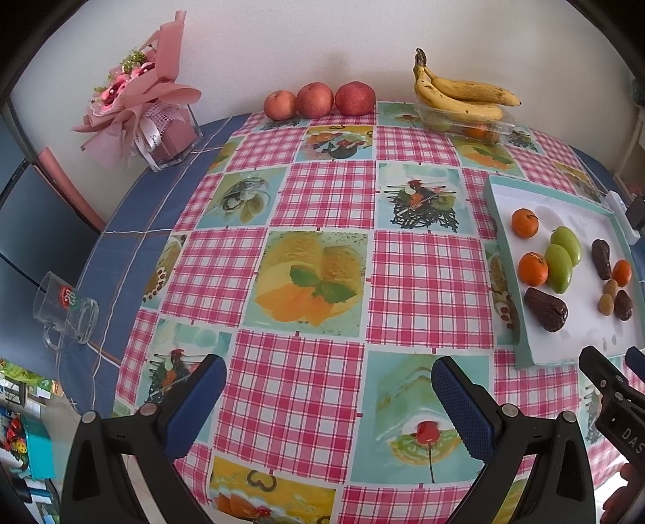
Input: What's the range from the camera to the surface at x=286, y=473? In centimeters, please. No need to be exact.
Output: 16
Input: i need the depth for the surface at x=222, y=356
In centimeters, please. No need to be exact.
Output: 22
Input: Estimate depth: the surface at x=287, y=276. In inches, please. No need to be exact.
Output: 10
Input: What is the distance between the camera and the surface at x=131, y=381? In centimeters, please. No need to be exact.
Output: 22
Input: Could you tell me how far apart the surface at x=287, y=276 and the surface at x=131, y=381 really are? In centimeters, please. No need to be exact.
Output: 24
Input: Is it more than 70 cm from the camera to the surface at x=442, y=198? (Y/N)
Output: N
